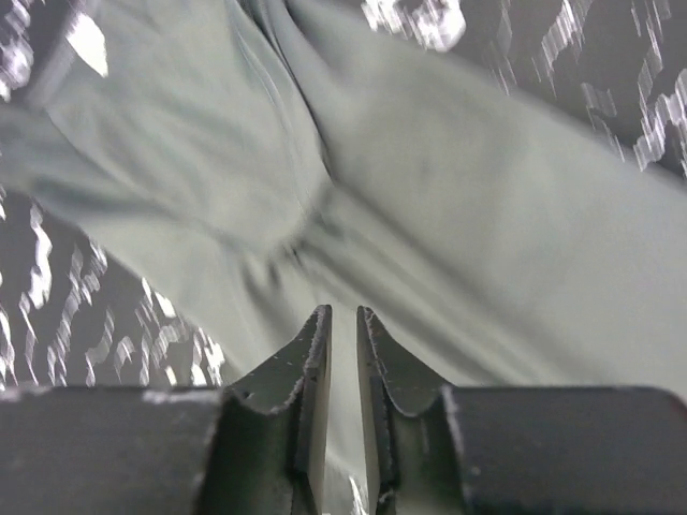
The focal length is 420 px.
Input: Work out how far the shirt at (483,215) is from the camera's viewpoint. Report lengths in cm.
Output: 21.8cm
Input: Work out which of the point at (284,356) and the point at (86,185) is closer to the camera.
Output: the point at (284,356)
Input: Find the depth of the point at (199,266). Report lengths in cm.
Output: 26.3cm
Input: Estimate the distance that separates the point at (284,356) and the shirt at (483,215). Report lengths in cm.
Output: 15.4cm
Input: Estimate the real-world distance between the point at (86,185) and the point at (559,236). Report lengths in cm.
Output: 29.4cm
Input: How far from the point at (616,278) is the point at (199,266) in cm?
Output: 23.3cm
Input: How far does the point at (92,146) lie from the point of view of this shot in cm?
Output: 27.7cm
Input: camera to the point at (559,236) distance pls
Report lengths in cm.
Output: 21.0cm
